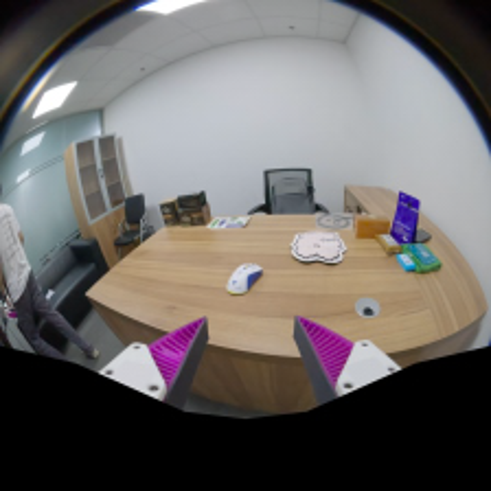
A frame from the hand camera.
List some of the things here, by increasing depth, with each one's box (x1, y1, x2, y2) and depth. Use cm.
1. white computer mouse: [226, 263, 263, 294], 50.4 cm
2. brown small box: [355, 215, 390, 239], 62.6 cm
3. paper booklet: [208, 217, 250, 230], 98.8 cm
4. wooden cabinet: [344, 186, 368, 215], 129.2 cm
5. black office chair: [248, 169, 329, 215], 147.6 cm
6. wooden cabinet: [64, 136, 127, 267], 198.5 cm
7. black office chair: [114, 193, 153, 259], 237.6 cm

